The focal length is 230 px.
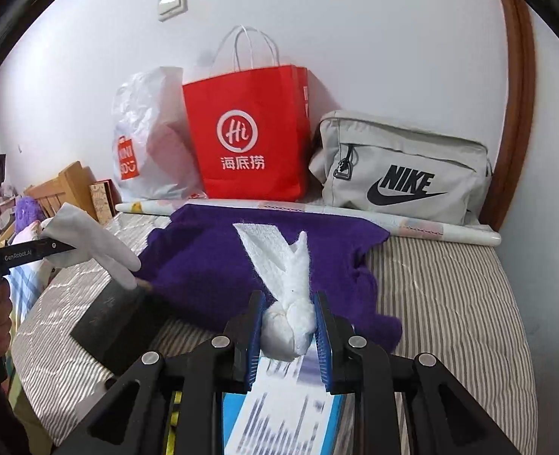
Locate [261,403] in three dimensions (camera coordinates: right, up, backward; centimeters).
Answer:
(-1.5, -12.7, -13.4)

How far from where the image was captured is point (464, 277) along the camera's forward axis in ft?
0.891

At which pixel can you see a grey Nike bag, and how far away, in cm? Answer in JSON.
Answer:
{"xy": [401, 170], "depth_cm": 33.7}

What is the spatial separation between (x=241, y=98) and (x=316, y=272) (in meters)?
0.322

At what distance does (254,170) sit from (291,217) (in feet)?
0.444

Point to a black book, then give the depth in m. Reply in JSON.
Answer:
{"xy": [111, 321], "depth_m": 0.192}

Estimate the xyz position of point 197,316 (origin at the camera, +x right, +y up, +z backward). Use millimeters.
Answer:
(-98, -103, -247)

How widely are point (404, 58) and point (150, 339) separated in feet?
2.080

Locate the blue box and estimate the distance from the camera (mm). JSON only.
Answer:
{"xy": [284, 416], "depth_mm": 125}

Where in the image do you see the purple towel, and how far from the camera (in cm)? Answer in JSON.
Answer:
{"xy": [216, 261], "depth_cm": 34.7}

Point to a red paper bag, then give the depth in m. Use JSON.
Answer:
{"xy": [247, 132], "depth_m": 0.405}

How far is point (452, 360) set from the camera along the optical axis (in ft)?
0.583

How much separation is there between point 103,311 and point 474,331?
0.461 meters

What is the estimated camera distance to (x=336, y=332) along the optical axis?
79 mm

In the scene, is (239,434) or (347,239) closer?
(239,434)

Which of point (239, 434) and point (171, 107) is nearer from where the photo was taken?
point (239, 434)

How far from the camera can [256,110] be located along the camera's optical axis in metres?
0.376

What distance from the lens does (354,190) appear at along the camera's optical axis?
15.00 inches

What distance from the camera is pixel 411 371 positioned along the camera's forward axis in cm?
5.8

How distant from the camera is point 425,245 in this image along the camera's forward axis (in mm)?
339

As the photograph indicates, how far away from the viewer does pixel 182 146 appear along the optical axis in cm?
48.1

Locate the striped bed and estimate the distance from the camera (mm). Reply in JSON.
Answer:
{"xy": [447, 283], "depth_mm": 270}
